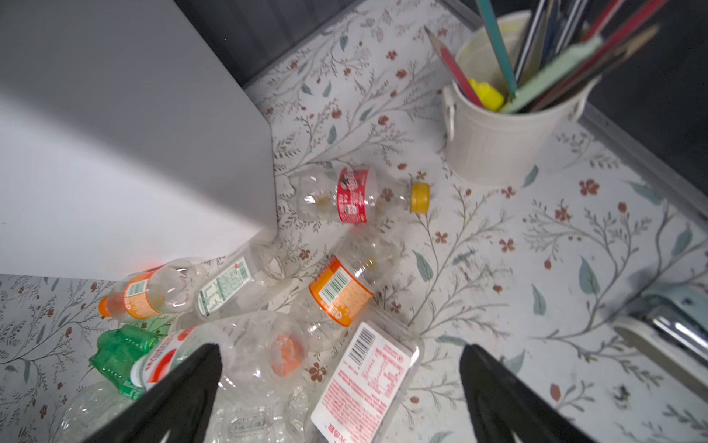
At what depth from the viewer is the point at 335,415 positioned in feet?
0.703

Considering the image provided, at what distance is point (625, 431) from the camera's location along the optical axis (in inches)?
7.51

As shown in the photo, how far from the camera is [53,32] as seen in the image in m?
0.139

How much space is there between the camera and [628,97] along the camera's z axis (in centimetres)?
26.7

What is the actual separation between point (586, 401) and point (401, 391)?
0.149m

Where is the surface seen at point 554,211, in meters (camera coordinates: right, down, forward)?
(0.214, -0.004, 0.248)

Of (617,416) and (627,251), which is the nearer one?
(617,416)

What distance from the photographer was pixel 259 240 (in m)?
0.321

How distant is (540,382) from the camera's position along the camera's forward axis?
21.4 cm

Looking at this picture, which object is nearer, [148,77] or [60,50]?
[60,50]

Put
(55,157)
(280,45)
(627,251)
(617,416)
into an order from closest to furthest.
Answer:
(55,157), (617,416), (627,251), (280,45)

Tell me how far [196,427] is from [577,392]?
0.282 meters

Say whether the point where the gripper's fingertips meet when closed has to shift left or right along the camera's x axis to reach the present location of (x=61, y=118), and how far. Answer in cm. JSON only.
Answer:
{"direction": "left", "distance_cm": 15.0}

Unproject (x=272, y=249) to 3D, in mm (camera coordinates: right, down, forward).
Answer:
(-94, 43, 338)

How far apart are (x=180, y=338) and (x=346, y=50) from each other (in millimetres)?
438

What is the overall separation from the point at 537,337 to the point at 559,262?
0.069 metres

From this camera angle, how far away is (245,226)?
0.938 ft

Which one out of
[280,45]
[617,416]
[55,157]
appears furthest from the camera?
[280,45]

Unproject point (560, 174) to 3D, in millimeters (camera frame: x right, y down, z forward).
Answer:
(227, -41, 256)

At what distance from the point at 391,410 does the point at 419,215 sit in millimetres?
181

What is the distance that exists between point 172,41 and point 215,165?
113 millimetres

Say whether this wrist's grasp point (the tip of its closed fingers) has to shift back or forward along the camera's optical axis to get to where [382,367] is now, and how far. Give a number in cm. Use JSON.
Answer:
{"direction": "forward", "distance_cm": 12.1}

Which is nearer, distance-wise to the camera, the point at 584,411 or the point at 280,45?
the point at 584,411

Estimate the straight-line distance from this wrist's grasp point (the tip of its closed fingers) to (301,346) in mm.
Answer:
168

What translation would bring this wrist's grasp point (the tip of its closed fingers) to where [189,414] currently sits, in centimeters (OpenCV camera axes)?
(-4.7, 0.9, -1.6)

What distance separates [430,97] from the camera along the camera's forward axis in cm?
33.3

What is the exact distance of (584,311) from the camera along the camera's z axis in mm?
219
